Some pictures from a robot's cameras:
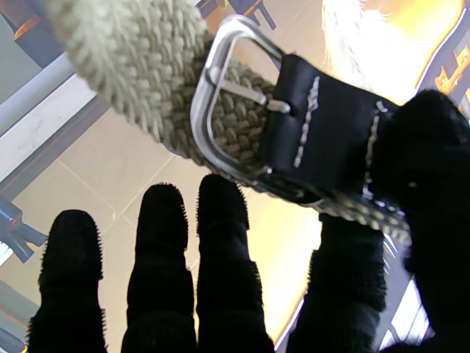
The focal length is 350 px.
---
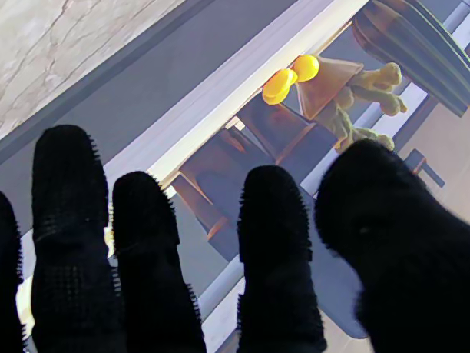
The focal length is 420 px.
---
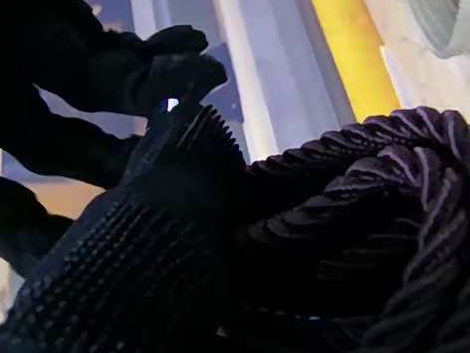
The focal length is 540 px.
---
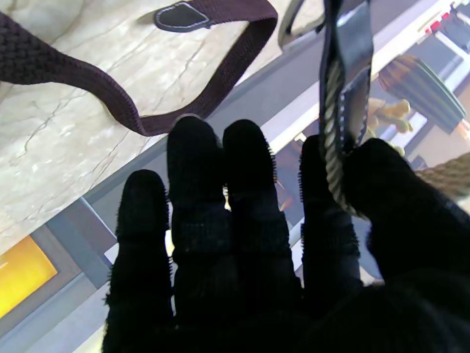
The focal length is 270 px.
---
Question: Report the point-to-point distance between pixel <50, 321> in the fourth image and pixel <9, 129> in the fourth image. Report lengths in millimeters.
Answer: 266 mm.

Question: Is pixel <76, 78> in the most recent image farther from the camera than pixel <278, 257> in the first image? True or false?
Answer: False.

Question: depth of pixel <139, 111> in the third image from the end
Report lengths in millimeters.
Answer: 432 mm.

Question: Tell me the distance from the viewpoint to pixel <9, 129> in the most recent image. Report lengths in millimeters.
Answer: 198 mm.

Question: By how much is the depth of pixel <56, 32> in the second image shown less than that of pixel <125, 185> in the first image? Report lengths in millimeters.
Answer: 57 mm.

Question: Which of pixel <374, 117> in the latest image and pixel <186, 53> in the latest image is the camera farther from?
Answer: Pixel <374, 117> in the latest image.

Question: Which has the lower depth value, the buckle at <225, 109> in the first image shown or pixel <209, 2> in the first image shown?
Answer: The buckle at <225, 109> in the first image shown.

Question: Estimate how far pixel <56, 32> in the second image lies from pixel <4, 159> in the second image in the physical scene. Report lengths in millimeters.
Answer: 143 mm.

